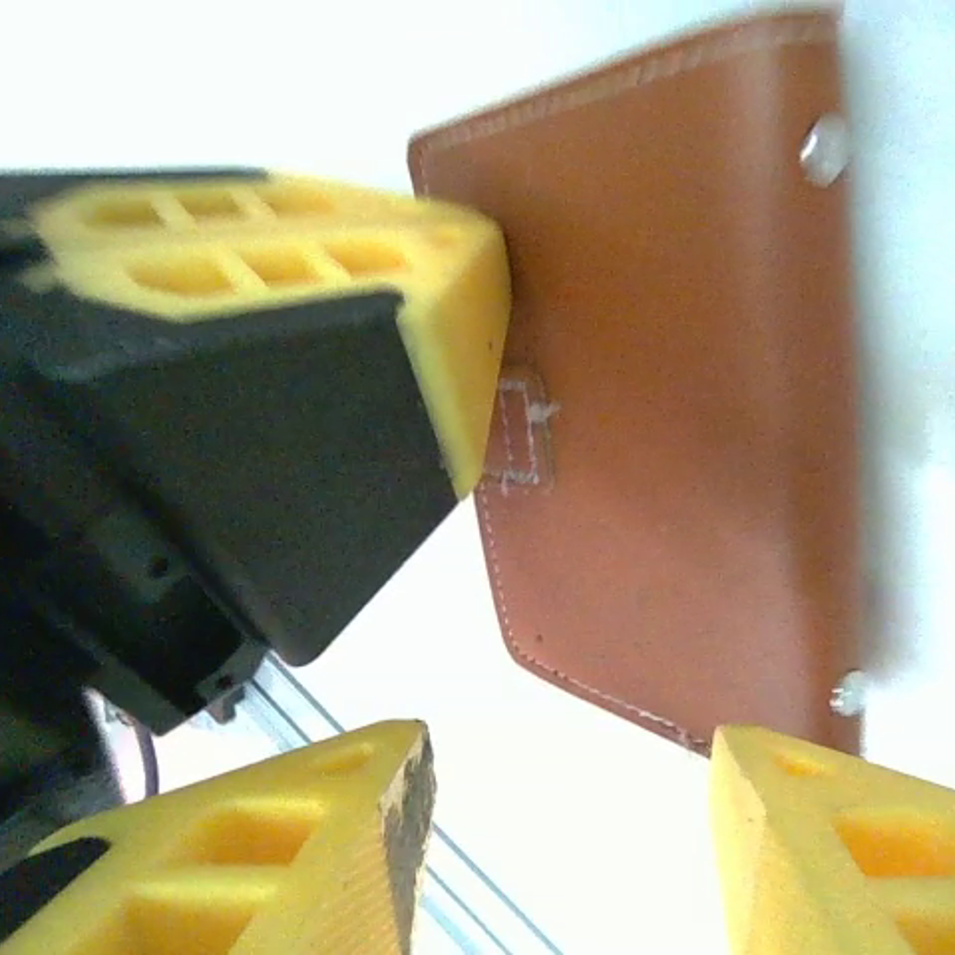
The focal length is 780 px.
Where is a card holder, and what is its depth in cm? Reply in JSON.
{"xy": [685, 381], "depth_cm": 11.0}
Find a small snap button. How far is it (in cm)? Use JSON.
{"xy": [828, 146], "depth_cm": 9.3}
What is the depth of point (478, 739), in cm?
22.7
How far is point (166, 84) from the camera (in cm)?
19.9
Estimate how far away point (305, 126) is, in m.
0.17
